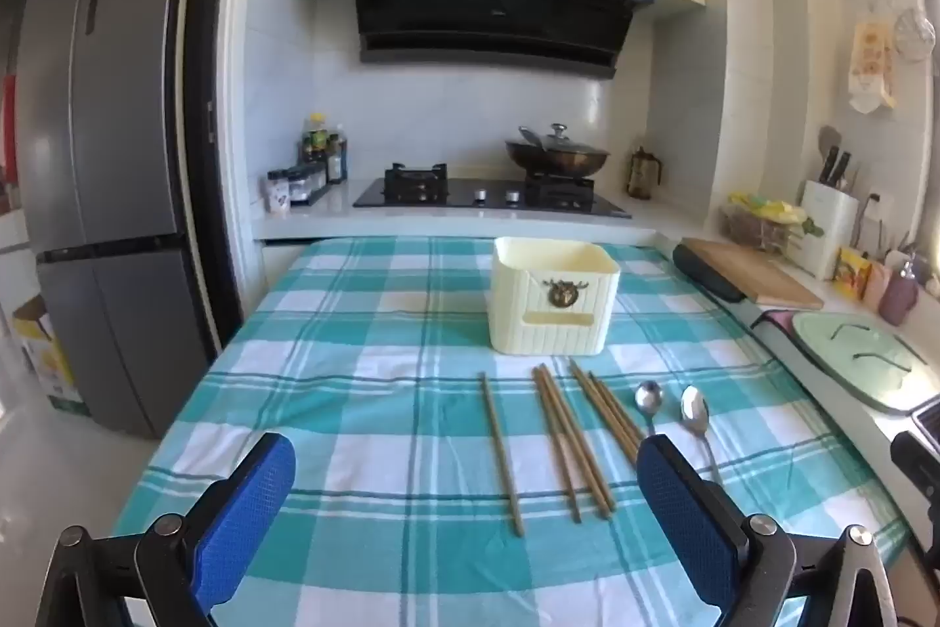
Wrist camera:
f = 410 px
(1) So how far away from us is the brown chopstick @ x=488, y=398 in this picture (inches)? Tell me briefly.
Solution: Looks like 17.8 in.
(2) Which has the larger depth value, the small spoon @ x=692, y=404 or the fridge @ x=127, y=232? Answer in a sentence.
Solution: It would be the fridge.
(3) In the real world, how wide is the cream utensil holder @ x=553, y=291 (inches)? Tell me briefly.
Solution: Maybe 6.2 in.
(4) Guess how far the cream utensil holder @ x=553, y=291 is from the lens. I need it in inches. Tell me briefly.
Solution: 19.0 in.
